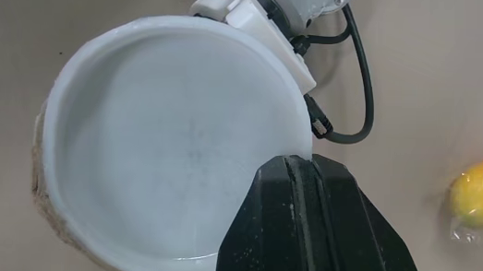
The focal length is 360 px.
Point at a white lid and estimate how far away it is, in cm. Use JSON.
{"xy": [168, 111], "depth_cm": 10.2}
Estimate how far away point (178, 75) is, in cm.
9.9
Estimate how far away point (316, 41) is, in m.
0.261
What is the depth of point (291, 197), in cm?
7.1
